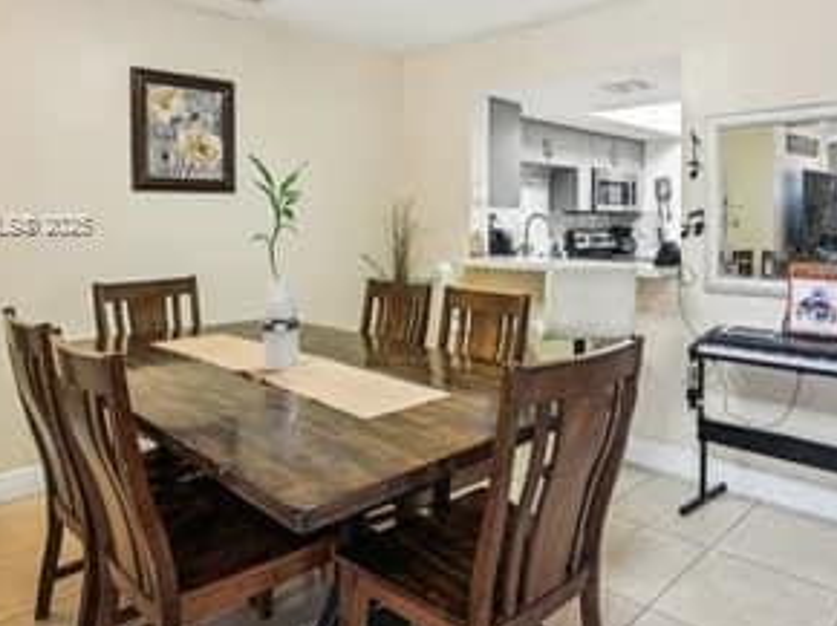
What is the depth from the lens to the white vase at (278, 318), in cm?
231.4
